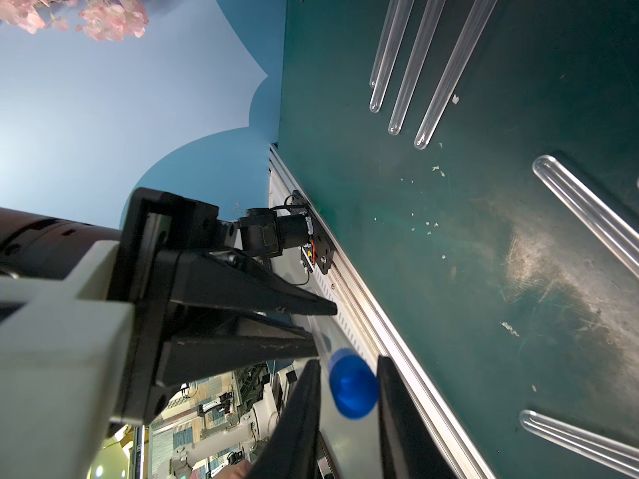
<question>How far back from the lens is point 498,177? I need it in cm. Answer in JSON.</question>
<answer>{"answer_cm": 20.3}</answer>
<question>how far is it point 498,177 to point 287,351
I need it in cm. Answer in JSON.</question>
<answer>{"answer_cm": 19.8}</answer>
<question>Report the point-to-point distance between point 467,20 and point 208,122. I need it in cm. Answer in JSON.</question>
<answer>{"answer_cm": 59.5}</answer>
